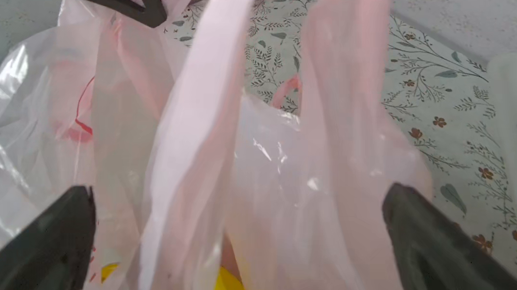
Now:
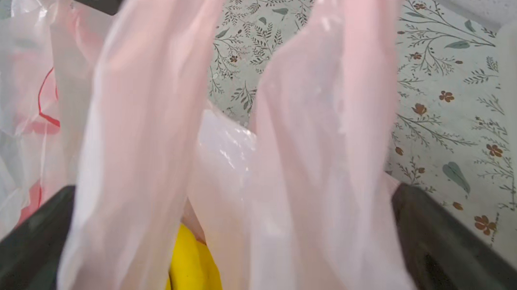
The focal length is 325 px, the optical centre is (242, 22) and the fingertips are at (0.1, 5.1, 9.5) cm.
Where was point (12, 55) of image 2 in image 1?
[56, 63]
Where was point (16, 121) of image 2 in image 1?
[55, 126]
